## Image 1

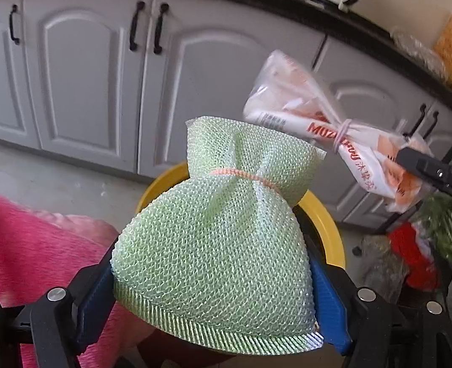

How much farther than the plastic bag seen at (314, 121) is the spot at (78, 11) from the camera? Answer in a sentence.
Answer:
Depth difference is 10.4 in.
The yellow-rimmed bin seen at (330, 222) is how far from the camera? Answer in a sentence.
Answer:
I'd estimate 13.8 in.
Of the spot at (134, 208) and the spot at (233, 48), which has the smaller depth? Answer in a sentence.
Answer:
Pretty sure it's the spot at (233, 48).
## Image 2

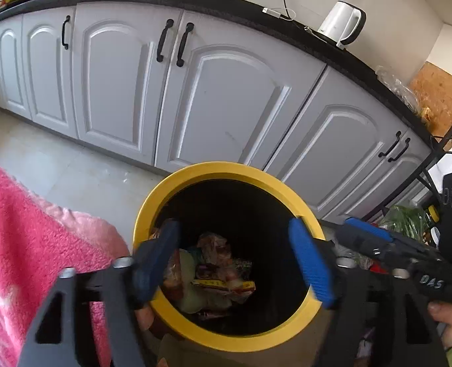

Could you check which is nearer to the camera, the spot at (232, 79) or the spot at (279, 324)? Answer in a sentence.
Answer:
The spot at (279, 324) is nearer.
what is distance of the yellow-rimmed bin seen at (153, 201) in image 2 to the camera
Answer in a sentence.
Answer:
I'd say 9.7 in.
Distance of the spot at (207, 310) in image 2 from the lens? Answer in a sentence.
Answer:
I'd say 14.4 in.
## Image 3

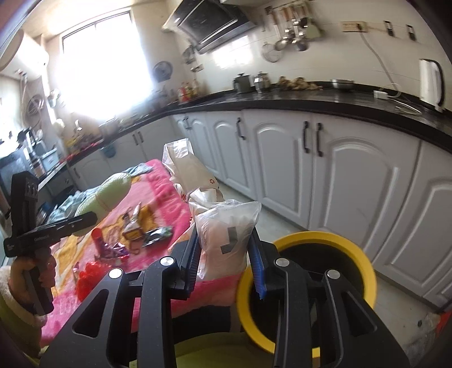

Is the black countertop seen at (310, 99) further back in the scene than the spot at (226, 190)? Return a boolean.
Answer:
false
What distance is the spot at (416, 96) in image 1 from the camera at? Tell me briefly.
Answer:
21.6 in from the camera.
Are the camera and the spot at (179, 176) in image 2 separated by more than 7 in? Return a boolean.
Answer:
true
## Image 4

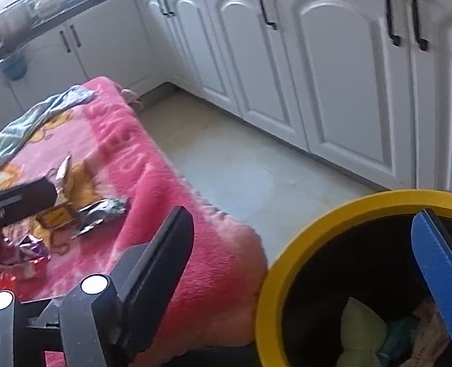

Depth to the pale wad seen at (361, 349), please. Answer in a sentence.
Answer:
It's roughly 15.7 in from the lens.
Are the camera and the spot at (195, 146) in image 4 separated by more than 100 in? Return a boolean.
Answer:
false
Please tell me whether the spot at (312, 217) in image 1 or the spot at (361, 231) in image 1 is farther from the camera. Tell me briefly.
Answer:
The spot at (361, 231) in image 1, by depth.
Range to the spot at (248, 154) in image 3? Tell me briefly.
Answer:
Depth: 38.0 in.
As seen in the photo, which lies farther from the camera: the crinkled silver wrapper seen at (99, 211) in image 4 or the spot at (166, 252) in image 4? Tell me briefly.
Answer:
The crinkled silver wrapper seen at (99, 211) in image 4.
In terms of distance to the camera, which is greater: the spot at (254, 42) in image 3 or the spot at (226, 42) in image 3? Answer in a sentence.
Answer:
I think the spot at (226, 42) in image 3.
